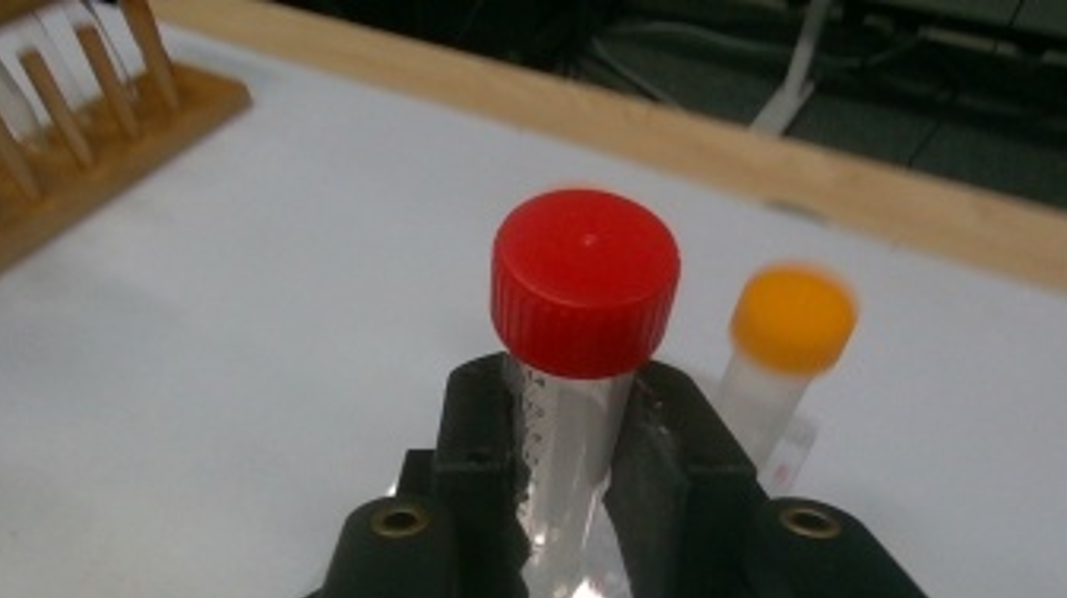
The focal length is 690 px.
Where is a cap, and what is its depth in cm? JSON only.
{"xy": [584, 245], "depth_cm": 6.2}
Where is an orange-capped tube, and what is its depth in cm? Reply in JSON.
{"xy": [793, 324], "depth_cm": 12.4}
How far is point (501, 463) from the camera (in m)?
0.07
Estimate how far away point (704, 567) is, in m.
0.08
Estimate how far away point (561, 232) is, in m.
0.06
